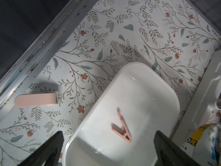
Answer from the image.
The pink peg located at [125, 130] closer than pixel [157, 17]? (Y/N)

Y

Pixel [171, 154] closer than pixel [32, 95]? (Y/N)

Y

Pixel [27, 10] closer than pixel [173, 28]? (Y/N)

Y

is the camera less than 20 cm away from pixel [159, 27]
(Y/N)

N

